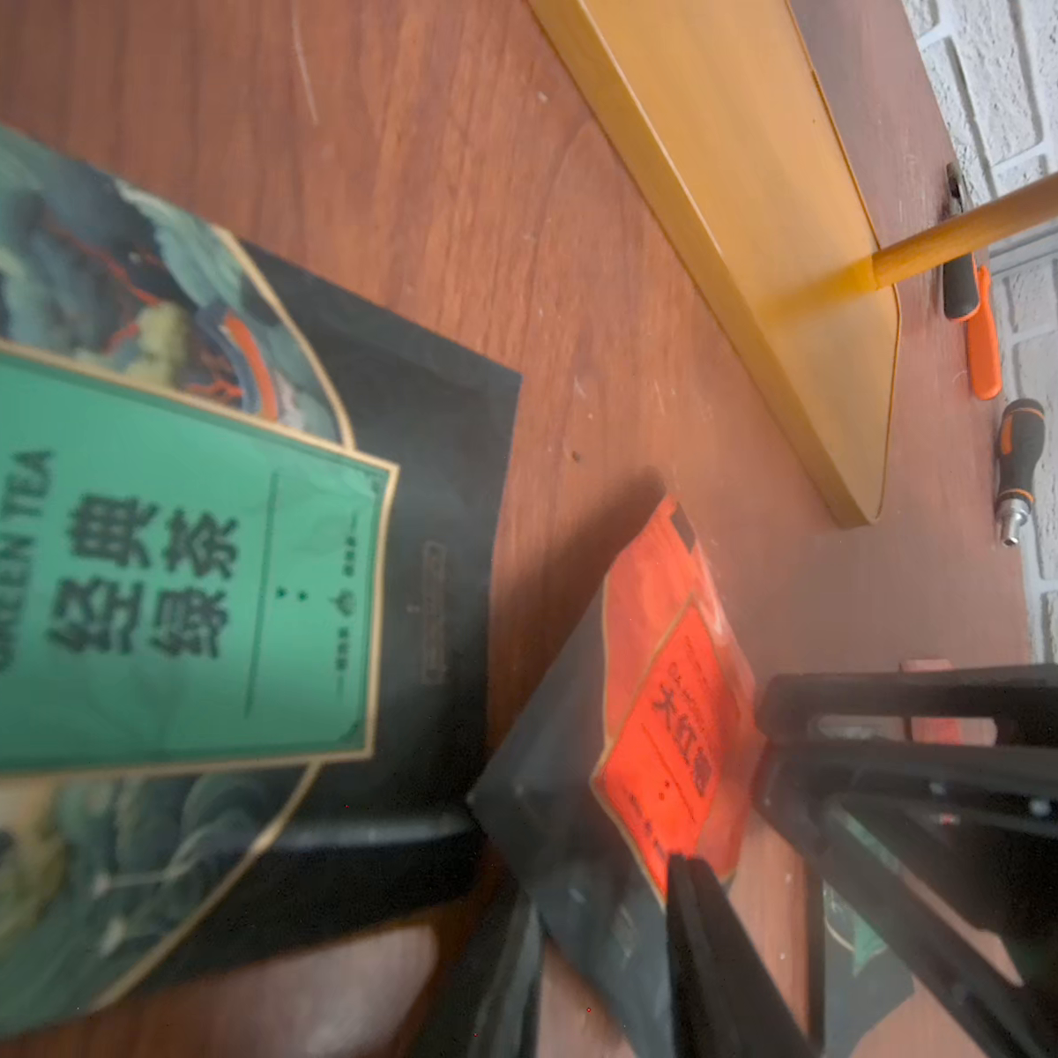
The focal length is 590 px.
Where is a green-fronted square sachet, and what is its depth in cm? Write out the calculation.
Pixel: (78, 575)
Edge pixels: (86, 370), (86, 768)
Size in pixels = 768 - 370 = 398 px
Real size ≈ 3.7 cm
Distance = focal length · real size / size in pixels = 590 · 3.7 / 398 = 5.5 cm
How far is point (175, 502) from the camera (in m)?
0.07
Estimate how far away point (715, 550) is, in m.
0.16
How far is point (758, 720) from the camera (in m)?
0.16
